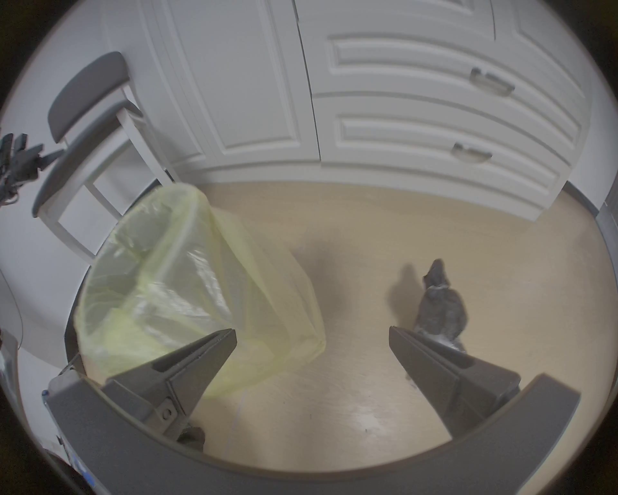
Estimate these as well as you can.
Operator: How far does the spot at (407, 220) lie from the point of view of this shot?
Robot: It's 38.7 cm away.
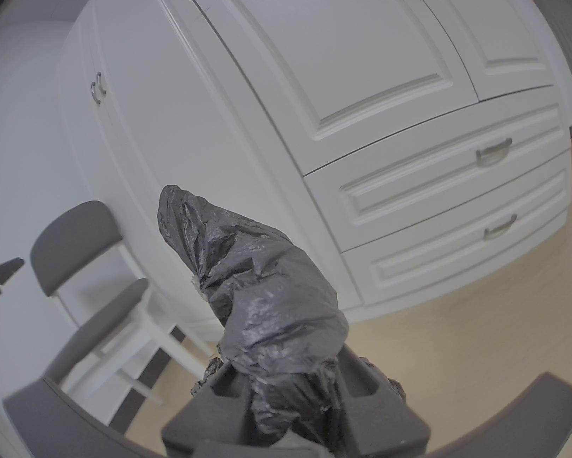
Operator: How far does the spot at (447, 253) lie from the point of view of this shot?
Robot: It's 33.1 cm away.
